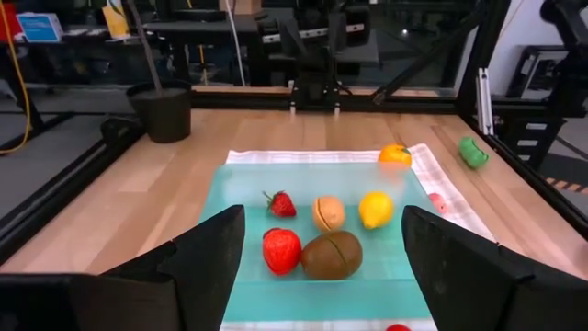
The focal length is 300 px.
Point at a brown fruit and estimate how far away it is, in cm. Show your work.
Location: (332, 258)
Edges: (302, 255), (362, 255)
Span in pixels = 362 - 302 = 60 px
Actual span ≈ 6.2 cm
Depth = focal length * actual span / span in pixels = 300 * 6.2 / 60 = 31.0 cm
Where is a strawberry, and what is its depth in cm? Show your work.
Location: (280, 206)
Edges: (268, 208), (290, 200)
Span in pixels = sqrt((290 - 268)^2 + (208 - 200)^2) = 23 px
Actual span ≈ 3.2 cm
Depth = focal length * actual span / span in pixels = 300 * 3.2 / 23 = 41.7 cm
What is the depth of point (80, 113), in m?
2.665
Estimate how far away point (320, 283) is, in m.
0.244
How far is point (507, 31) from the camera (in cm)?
289.6
